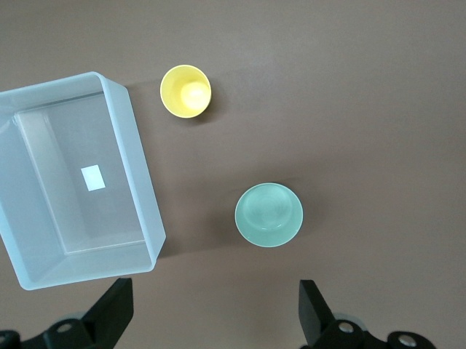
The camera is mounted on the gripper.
- In this picture, how far from the camera is the mint-green bowl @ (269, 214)?
A) 54 centimetres
B) 26 centimetres
C) 37 centimetres
- A
- Give me the in-plane correction for aiming the gripper at the yellow cup.
A) left by 8 centimetres and down by 18 centimetres
B) right by 8 centimetres and up by 18 centimetres
C) right by 8 centimetres and down by 18 centimetres
D) left by 8 centimetres and up by 18 centimetres
- D
- How deep is the yellow cup relative to the fingertips, in the gripper's pointing direction?
A) 35 centimetres
B) 22 centimetres
- A
- How much do the fingers need to go left or right to get in line with the mint-green bowl?
A) right by 7 centimetres
B) left by 7 centimetres
- A
